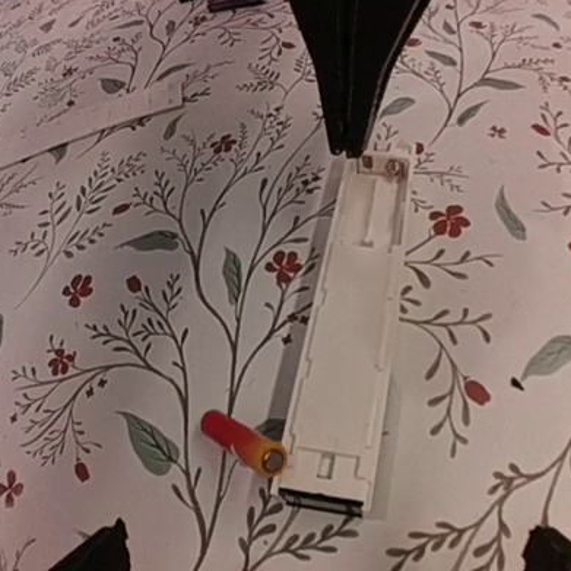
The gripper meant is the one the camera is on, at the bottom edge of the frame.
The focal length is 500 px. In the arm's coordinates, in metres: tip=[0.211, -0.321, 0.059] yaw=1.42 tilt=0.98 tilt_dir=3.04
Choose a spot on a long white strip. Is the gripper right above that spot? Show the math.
Long white strip: at (83, 123)
Where the gripper would land: (340, 563)
Error right in the image ≈ -0.156 m
Error up in the image ≈ 0.233 m
Image right, in the arm's axes = (cos(yaw), sin(yaw)) = (cos(1.42), sin(1.42)) = (0.150, 0.989)
Image up, in the arm's axes = (-sin(yaw), cos(yaw)) = (-0.989, 0.150)
Move = error right · image right + error up · image up = -0.156 · (0.150, 0.989) + 0.233 · (-0.989, 0.150) = (-0.254, -0.119) m
Target = tip + move = (0.211, -0.321) + (-0.254, -0.119) = (-0.043, -0.440) m
Length of the move = √((-0.254)² + (-0.119)²) = 0.280 m
Lined up (within 0.02 m)? 0.280 ≥ 0.02, so no
